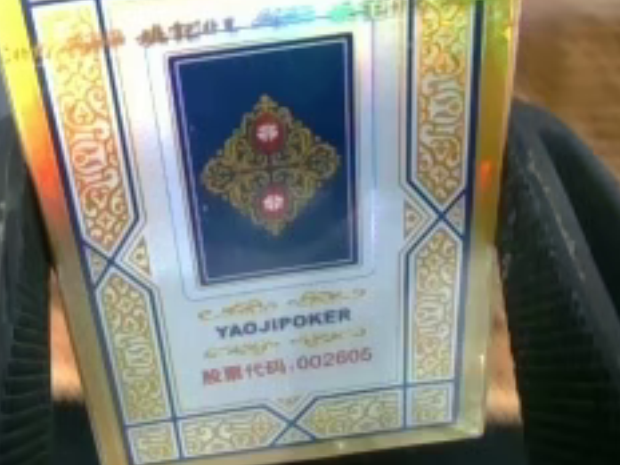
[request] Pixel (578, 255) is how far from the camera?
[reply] 3.6 in.
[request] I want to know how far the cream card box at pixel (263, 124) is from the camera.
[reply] 3.8 in.
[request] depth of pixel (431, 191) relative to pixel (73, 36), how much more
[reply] 0.8 in.
